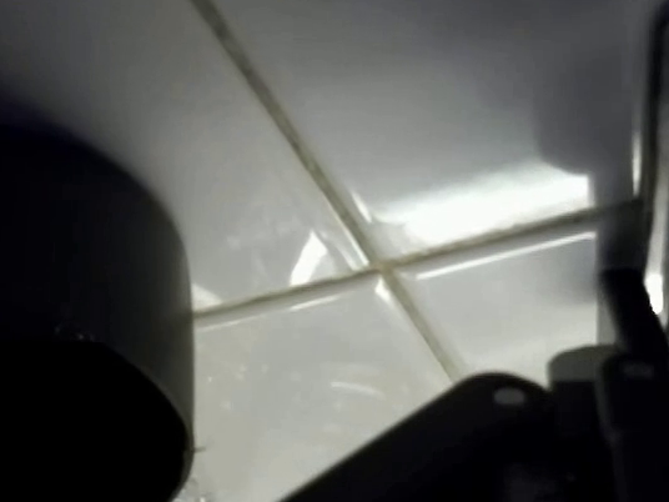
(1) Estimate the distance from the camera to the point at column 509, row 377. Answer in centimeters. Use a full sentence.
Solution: The photo places the point at column 509, row 377 at a depth of 12.1 cm.
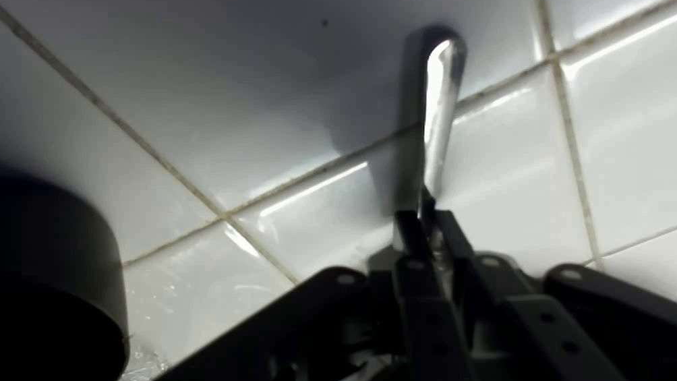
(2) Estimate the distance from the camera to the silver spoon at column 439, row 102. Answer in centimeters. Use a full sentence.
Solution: The photo places the silver spoon at column 439, row 102 at a depth of 13.8 cm.
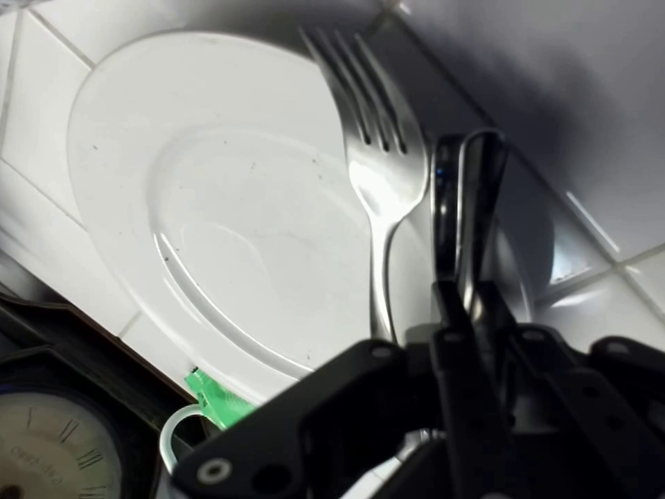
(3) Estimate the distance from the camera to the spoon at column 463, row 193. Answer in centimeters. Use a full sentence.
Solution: The photo places the spoon at column 463, row 193 at a depth of 14.0 cm.
